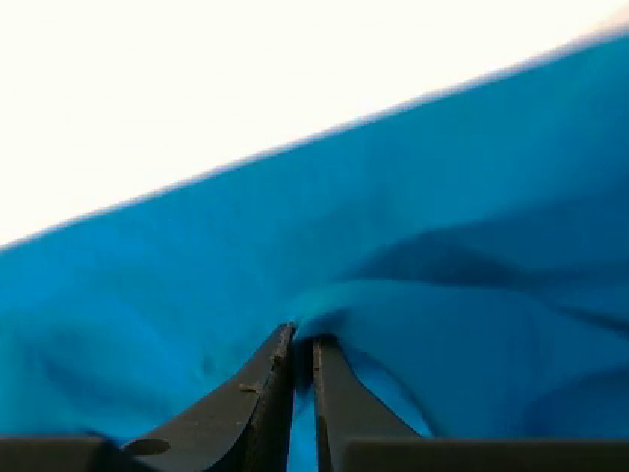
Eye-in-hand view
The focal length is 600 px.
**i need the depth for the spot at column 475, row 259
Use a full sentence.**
The estimated depth of the spot at column 475, row 259 from the camera is 16.6 cm.

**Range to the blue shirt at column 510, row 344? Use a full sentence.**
The blue shirt at column 510, row 344 has a depth from the camera of 16.3 cm.

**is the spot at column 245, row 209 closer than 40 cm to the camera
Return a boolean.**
true

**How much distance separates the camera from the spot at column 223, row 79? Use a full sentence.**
The spot at column 223, row 79 sits 20.6 cm from the camera.

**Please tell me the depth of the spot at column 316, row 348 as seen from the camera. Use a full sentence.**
The estimated depth of the spot at column 316, row 348 from the camera is 12.5 cm.

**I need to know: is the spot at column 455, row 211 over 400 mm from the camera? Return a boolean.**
false

